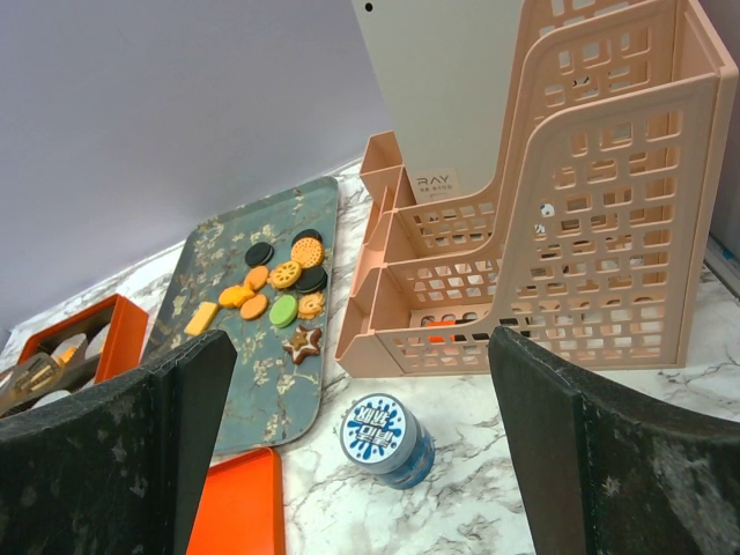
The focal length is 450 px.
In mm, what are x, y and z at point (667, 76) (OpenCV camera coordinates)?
(175, -122, 267)

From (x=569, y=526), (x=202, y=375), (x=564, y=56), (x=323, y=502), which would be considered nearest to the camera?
(x=569, y=526)

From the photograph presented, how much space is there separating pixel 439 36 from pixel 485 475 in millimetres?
397

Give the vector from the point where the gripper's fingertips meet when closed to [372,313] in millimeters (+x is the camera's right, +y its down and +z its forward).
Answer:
(5, 12, 287)

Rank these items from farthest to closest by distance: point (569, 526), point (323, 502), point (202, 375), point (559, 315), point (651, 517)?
1. point (323, 502)
2. point (559, 315)
3. point (202, 375)
4. point (569, 526)
5. point (651, 517)

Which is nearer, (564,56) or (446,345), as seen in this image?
(564,56)

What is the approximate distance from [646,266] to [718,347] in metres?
0.154

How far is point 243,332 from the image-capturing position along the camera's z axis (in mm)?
617

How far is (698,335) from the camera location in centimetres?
38.4

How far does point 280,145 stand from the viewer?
0.747 metres

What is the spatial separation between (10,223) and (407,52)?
754 millimetres

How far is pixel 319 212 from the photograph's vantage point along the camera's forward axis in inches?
28.24

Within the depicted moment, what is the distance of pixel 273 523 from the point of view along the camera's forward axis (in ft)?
1.415

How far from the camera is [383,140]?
628 mm

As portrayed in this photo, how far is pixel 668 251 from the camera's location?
0.899 feet

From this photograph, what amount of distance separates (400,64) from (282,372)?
36.7 cm

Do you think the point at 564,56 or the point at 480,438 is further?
the point at 480,438

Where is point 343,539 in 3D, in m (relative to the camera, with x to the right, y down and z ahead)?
(-0.027, 0.233, 0.406)

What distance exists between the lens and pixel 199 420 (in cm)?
12.3

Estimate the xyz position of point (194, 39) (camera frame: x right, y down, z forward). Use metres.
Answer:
(-0.245, -0.331, 0.615)

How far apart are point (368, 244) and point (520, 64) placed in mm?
275

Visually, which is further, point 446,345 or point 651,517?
point 446,345

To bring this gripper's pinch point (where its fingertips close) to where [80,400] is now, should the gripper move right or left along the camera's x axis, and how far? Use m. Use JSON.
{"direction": "left", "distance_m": 0.052}

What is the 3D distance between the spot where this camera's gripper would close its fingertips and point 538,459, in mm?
66

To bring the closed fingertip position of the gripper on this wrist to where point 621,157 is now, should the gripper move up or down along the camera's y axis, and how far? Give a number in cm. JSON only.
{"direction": "up", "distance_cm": 8.2}

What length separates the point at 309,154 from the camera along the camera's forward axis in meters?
0.767

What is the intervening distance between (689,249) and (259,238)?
60.7 centimetres
